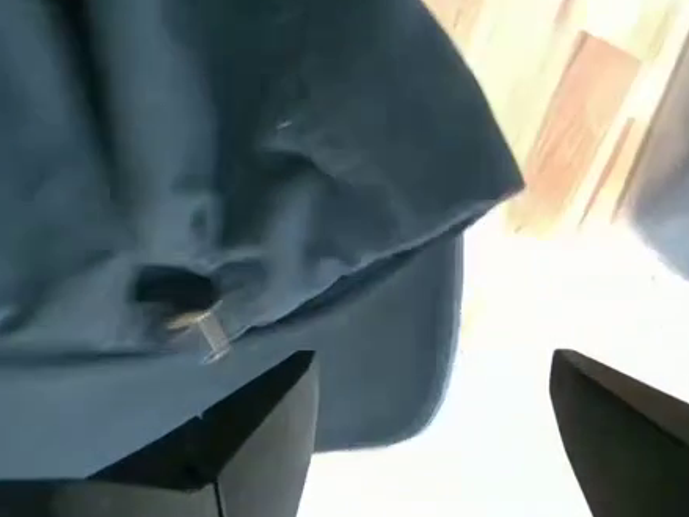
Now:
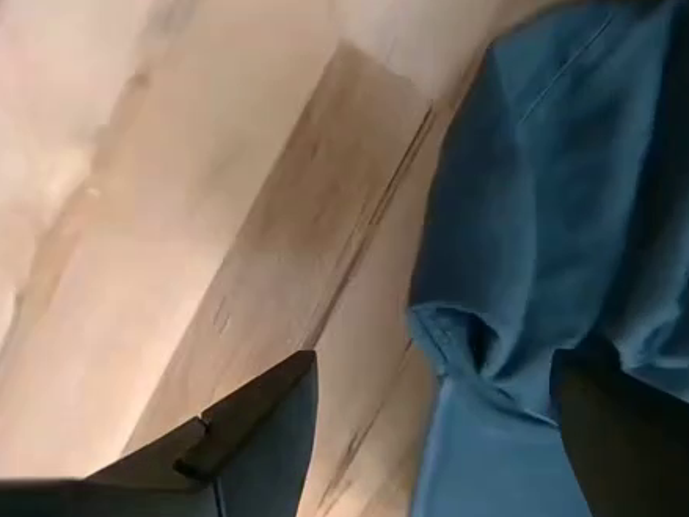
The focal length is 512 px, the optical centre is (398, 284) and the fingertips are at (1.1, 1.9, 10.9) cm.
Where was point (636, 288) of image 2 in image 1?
[130, 180]
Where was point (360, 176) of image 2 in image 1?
out of view
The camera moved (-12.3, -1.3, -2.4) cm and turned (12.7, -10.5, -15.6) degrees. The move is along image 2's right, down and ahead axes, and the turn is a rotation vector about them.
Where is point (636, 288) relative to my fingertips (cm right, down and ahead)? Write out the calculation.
Match in image 1: (130, 180)
Lens distortion: small
Without the rotation = (130, 180) rotated by (-12.7, 10.5, 15.6) degrees = (264, 248)
Disparity in x = 264 - 636 = -372 px
Pixels from centre = 264 - 398 = -134 px
Depth = (focal length × move right - pixels from centre × move ahead) / disparity = (512 × (-12.3) - (-134) × (-2.4)) / (-372) = (-6297.6 - 321.6) / (-372) = -6619.2 / (-372) = 17.8 cm
Right of the camera = (x - centre x) × depth / focal length = (636 - 398) × 17.8 / 512 = 8.3 cm
Down from the camera = (y - centre y) × depth / focal length = (288 - 284) × 17.8 / 512 = 0.1 cm
Offset = (right, down, depth) - fingertips = (8.3, 0.1, 17.8) - (1.1, 1.9, 10.9) = (7.2, -1.8, 6.9) cm
Is that point where the fingertips would close? no
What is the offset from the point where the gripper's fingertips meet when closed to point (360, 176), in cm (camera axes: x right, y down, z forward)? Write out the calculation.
Match in image 1: out of view, so can't triangulate
Depth ≈ 17.8 cm
Right of the camera = (x - centre x) × depth / focal length = (360 - 398) × 17.8 / 512 = -1.3 cm
Down from the camera = (y - centre y) × depth / focal length = (176 - 284) × 17.8 / 512 = -3.8 cm
Offset = (right, down, depth) - fingertips = (-1.3, -3.8, 17.8) - (1.1, 1.9, 10.9) = (-2.4, -5.7, 6.9) cm
Is that point where the fingertips would close? no
